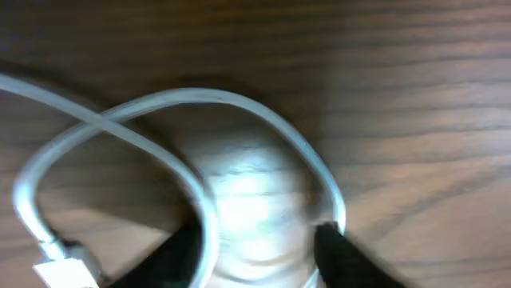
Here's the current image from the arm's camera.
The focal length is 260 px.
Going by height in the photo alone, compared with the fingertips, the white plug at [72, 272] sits lower.
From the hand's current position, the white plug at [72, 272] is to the left.
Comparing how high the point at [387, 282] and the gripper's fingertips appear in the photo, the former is lower.
